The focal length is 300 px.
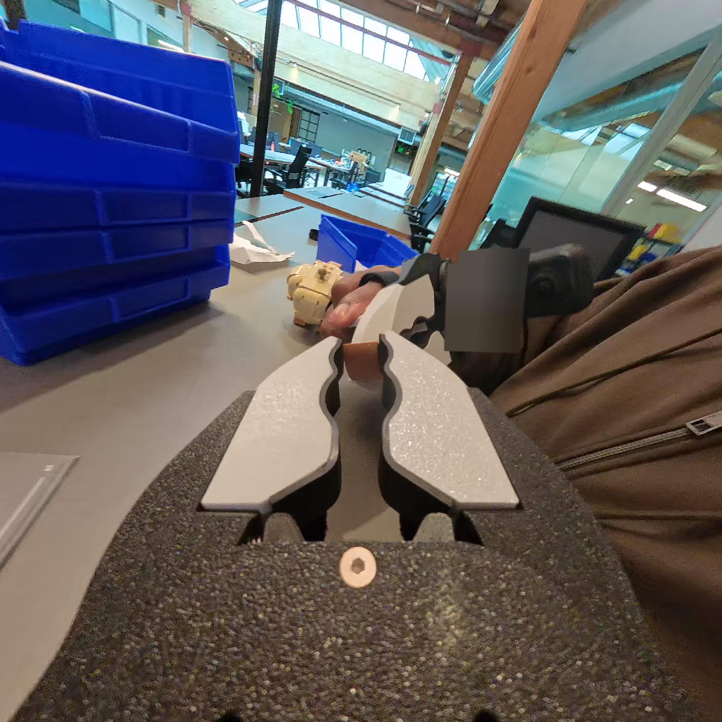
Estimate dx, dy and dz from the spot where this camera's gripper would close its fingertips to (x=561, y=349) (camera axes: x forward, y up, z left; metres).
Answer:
(0.186, 0.003, -0.219)

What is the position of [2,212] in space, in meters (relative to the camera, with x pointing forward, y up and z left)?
(0.162, 0.080, 0.192)

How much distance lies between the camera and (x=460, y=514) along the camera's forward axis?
0.204 feet

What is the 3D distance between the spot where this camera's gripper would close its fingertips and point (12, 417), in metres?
0.226

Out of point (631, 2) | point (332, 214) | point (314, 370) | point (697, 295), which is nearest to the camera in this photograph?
point (314, 370)

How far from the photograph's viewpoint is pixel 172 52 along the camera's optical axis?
27.4 centimetres

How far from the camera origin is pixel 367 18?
4.879m

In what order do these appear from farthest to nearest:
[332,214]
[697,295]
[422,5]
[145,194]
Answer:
[422,5], [332,214], [697,295], [145,194]

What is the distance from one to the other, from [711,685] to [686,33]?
382.0cm

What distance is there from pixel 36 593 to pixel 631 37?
4788 mm

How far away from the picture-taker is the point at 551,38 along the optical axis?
1.201 meters

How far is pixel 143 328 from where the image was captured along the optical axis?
29.6 centimetres

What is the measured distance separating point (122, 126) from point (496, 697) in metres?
0.303

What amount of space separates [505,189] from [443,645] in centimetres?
535.6

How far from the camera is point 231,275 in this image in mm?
455

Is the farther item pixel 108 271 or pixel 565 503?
pixel 108 271

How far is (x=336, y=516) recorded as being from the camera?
0.656 feet

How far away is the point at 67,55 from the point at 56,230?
27.3 centimetres

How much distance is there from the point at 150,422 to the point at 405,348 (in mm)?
200

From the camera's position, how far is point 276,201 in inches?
57.27

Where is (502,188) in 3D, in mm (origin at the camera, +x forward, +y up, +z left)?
(4362, 2483, -2044)

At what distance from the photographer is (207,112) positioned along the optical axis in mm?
288

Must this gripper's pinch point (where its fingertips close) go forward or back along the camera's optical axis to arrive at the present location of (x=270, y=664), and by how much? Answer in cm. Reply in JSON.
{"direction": "back", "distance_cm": 10.4}

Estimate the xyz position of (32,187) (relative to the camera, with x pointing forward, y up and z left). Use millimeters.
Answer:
(169, 97, 183)

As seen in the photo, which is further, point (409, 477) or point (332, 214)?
point (332, 214)

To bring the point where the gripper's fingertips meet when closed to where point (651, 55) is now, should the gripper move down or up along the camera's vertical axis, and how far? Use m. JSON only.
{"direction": "up", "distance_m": 2.430}

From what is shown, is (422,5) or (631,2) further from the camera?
(422,5)
